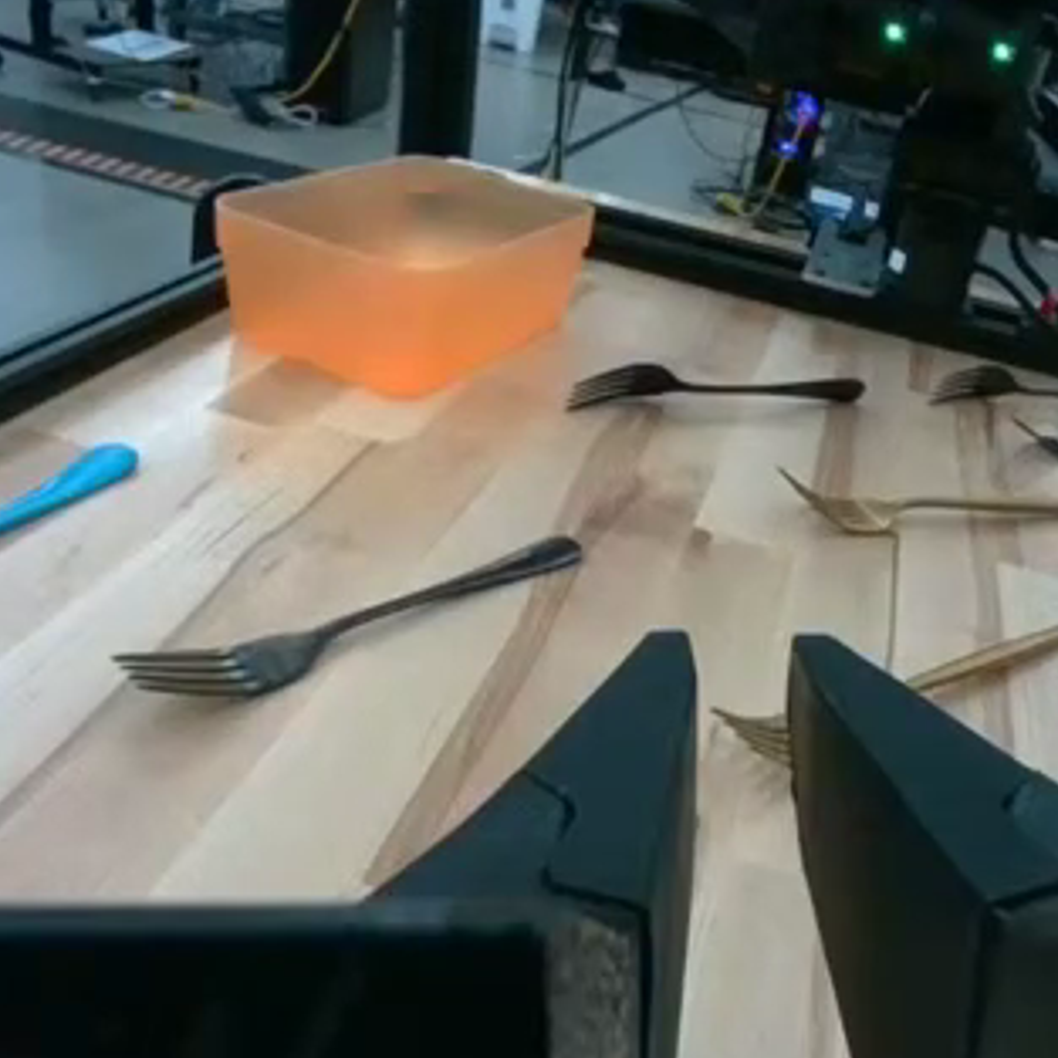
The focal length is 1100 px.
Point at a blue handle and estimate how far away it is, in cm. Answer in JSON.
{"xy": [106, 464], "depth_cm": 41.1}
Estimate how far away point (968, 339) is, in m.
0.722
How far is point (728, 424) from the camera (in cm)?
55.8
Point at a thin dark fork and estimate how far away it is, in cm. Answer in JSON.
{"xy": [630, 380], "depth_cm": 56.0}
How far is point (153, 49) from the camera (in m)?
4.120
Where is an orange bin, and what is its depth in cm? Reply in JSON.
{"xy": [414, 295], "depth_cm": 50.2}
